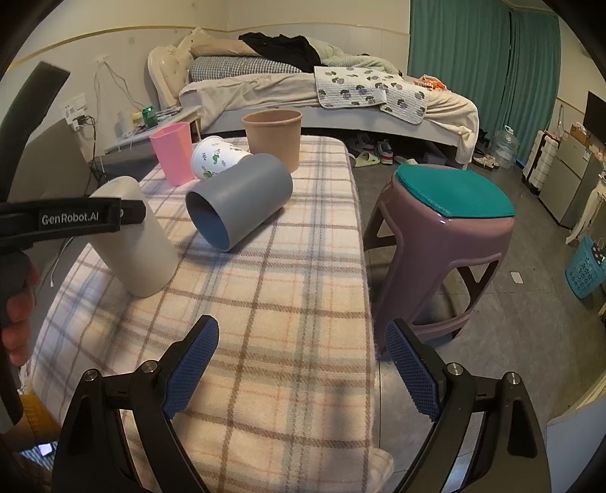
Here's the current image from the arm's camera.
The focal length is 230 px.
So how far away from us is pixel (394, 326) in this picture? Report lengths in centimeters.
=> Maybe 10.0 cm.
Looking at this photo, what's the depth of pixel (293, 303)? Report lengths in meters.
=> 0.190 m from the camera.
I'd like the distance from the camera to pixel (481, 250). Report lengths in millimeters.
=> It's roughly 357 mm from the lens.
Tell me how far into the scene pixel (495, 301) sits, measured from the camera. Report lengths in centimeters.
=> It's 72.0 cm away.
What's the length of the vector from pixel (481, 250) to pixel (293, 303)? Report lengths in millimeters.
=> Just about 395 mm.
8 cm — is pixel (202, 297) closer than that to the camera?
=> No
